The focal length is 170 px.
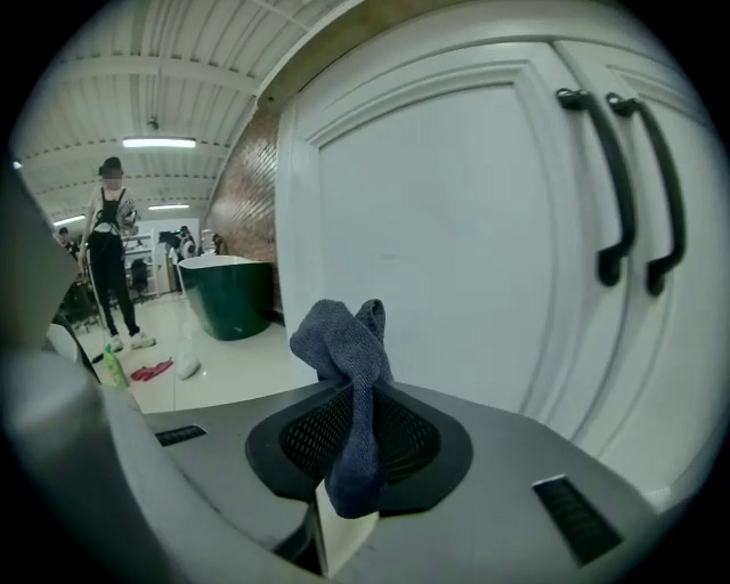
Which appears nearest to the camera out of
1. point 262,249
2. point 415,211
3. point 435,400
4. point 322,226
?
point 435,400

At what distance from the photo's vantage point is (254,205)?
1.490 meters

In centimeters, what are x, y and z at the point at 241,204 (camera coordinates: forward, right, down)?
(176.9, -153.9, -107.8)

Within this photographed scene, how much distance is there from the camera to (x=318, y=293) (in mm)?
208

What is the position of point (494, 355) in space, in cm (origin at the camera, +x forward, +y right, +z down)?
(10.5, 9.7, 4.8)

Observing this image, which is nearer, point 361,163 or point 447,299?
point 447,299

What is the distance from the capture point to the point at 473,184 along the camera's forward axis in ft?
0.317

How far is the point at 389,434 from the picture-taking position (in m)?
0.075

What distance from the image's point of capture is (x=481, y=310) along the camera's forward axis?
10.8 cm

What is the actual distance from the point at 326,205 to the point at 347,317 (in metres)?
0.138

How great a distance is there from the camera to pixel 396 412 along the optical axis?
0.072 metres

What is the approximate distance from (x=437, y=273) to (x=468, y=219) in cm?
4.5

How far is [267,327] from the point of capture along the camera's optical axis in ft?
4.340

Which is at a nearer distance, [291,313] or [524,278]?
[524,278]

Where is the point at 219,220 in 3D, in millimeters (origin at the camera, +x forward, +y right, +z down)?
(2670, -2834, -1372)

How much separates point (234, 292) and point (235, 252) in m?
1.556

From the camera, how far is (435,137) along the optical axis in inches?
4.04

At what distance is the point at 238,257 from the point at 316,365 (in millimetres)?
2462

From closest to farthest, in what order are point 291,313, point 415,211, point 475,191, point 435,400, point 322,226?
point 435,400 < point 475,191 < point 415,211 < point 322,226 < point 291,313

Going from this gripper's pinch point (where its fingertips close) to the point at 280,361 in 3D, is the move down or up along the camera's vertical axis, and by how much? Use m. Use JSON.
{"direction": "down", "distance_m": 0.357}

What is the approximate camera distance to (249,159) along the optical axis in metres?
1.548

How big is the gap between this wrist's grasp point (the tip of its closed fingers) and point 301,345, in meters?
0.038

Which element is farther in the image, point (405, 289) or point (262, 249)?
point (262, 249)

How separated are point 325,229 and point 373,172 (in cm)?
8.0

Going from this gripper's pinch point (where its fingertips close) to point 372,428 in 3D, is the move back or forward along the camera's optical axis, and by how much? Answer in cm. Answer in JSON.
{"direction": "back", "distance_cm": 1.9}

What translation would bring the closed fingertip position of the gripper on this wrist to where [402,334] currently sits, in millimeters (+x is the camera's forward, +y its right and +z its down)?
(44, 42, -13)

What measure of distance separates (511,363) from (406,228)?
131mm
